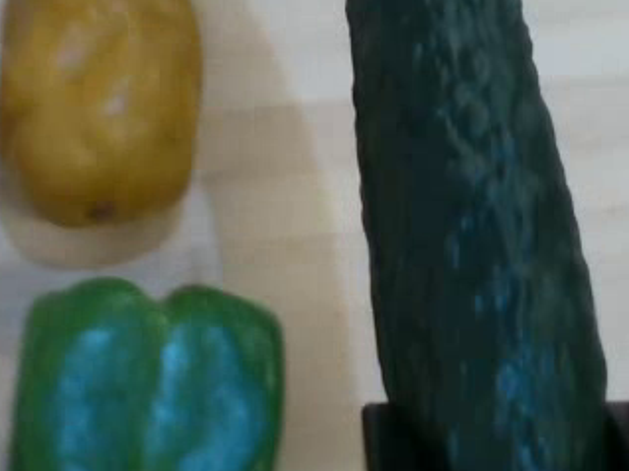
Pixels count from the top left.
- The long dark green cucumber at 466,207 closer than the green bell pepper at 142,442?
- yep
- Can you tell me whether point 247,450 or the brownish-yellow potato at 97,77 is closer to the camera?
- point 247,450
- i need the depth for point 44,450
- 25.5 cm
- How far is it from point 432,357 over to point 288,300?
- 19.2 cm
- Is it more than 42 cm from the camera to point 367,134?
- nope
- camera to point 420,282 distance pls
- 16.9 cm
